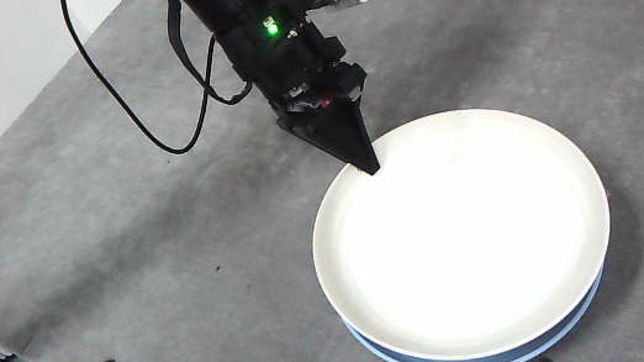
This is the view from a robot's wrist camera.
1. I'd like to know the width of the white plate at 457,253. In centimeters, please.
21.0
